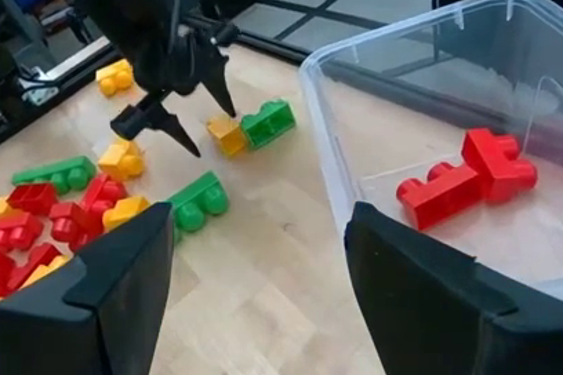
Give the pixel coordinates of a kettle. can't see any kettle
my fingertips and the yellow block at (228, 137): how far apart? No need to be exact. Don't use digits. forty-four centimetres
